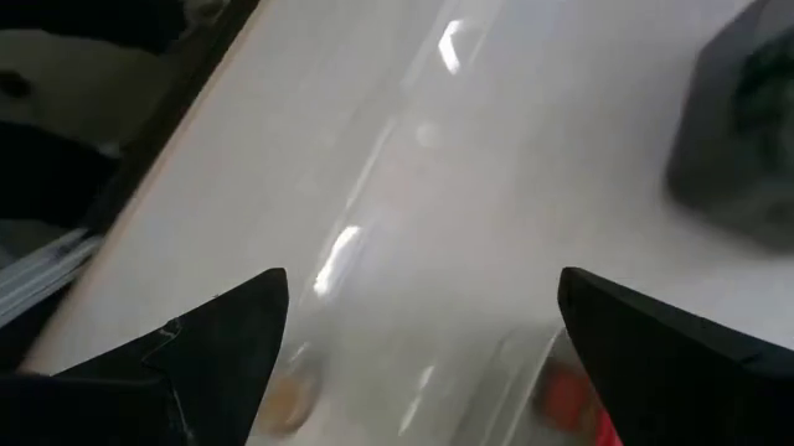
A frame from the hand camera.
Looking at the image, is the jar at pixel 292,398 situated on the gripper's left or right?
Left, I think.

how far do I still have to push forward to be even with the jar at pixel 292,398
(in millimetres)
About 81 mm, forward only.

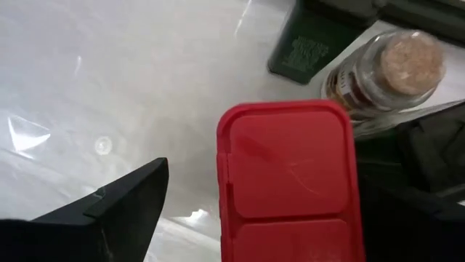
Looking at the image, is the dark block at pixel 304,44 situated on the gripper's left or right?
Right, I think.

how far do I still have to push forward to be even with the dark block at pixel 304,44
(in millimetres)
About 25 mm, forward only.

